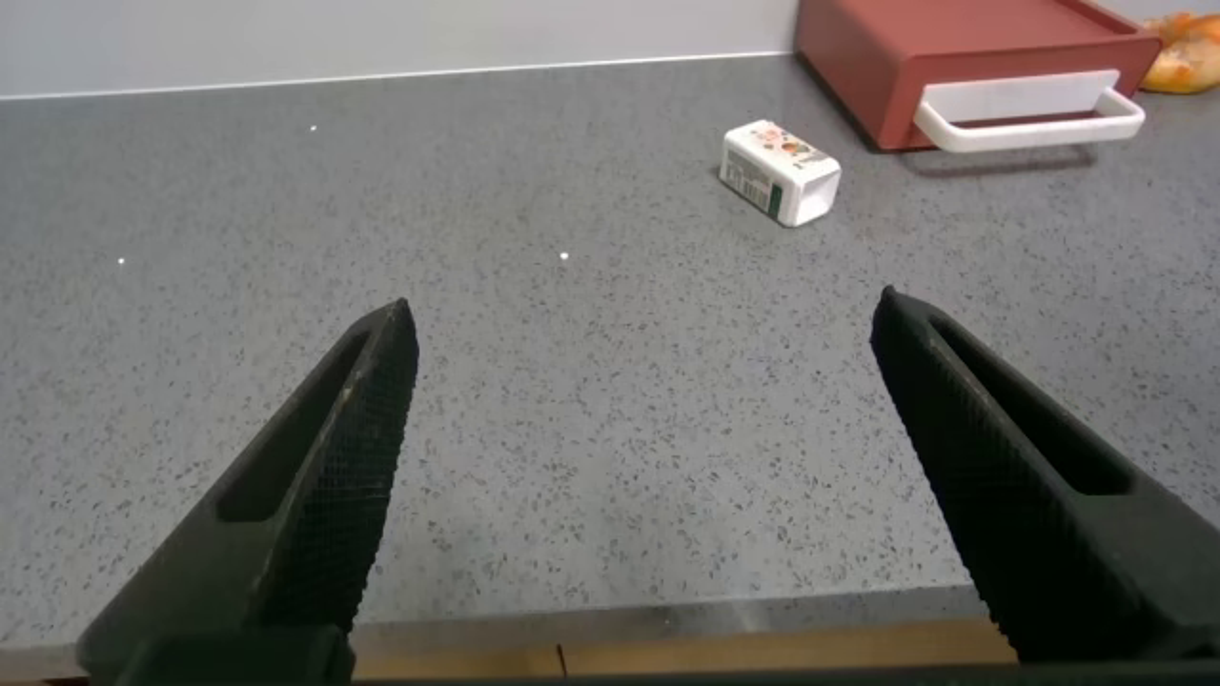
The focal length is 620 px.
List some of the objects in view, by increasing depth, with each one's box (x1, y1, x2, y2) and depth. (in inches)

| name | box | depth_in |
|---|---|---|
| small white box | [721, 120, 841, 227] | 16.1 |
| red box with handle | [797, 0, 1161, 152] | 17.8 |

